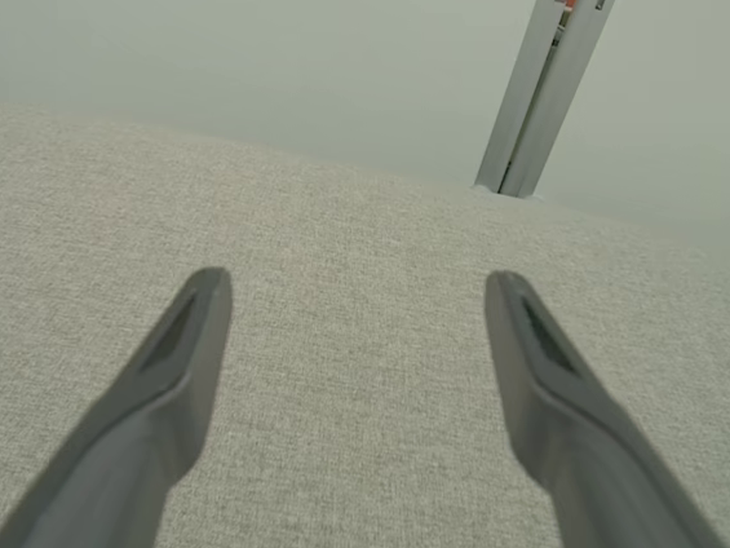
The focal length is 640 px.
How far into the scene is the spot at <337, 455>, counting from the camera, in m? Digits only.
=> 0.229
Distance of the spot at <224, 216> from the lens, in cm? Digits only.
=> 34.3
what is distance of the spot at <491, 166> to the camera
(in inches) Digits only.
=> 30.2
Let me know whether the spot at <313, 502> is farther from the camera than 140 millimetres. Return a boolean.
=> true
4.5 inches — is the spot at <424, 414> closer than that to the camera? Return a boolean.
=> false
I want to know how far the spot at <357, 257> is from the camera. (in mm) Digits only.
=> 333
